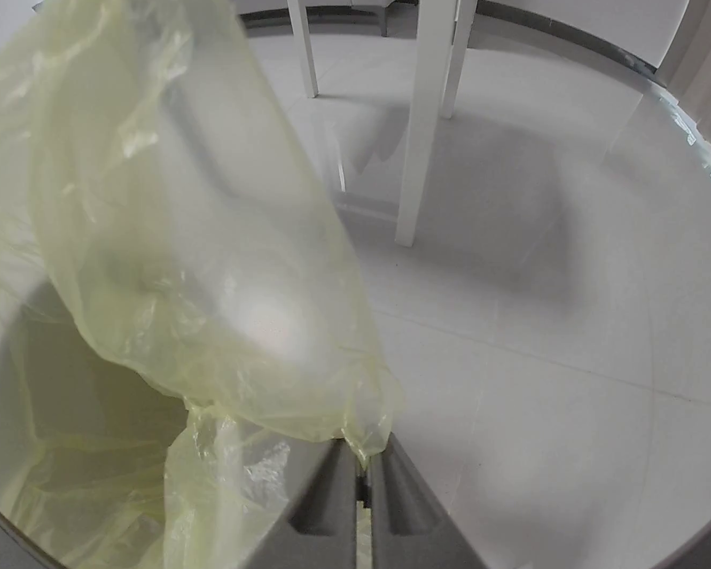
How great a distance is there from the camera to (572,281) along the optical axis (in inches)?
13.93

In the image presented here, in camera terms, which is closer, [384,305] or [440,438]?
[440,438]

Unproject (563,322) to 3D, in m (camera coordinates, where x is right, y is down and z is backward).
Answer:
(0.289, 0.053, -0.327)

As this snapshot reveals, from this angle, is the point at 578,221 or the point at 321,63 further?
the point at 321,63

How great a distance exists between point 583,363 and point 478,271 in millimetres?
197

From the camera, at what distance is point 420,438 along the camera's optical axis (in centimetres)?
28.2

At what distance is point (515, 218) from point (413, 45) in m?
0.803

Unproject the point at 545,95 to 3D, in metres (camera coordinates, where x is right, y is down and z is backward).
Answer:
(0.552, -0.553, -0.611)

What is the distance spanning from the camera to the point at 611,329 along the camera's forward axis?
0.315 m

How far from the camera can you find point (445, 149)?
0.490 metres

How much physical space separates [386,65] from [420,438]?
2.991 ft

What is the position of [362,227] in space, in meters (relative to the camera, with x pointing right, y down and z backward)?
(0.010, -0.087, -0.415)

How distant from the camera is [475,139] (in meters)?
0.505

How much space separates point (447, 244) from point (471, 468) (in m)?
0.296

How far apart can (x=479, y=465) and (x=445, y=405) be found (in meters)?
0.081

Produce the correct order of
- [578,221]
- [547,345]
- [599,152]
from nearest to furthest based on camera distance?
1. [547,345]
2. [578,221]
3. [599,152]

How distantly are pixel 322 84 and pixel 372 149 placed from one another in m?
0.337

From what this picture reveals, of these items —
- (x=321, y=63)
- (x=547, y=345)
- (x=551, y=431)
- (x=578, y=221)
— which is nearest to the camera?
(x=551, y=431)

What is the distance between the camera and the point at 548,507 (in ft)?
0.745

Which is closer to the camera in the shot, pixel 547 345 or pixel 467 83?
pixel 547 345

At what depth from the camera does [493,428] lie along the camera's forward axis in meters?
0.279

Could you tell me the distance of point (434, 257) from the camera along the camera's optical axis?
38.4 cm

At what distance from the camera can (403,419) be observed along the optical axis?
29.3 cm
